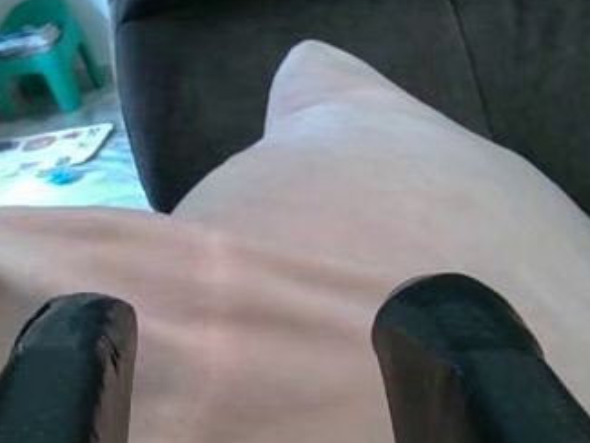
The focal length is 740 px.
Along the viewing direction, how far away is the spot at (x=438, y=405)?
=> 0.082 metres.
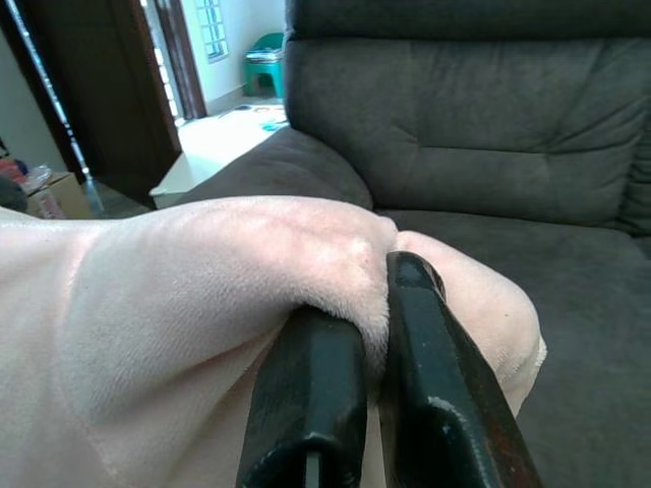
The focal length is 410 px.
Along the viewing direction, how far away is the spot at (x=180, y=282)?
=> 0.076 metres.
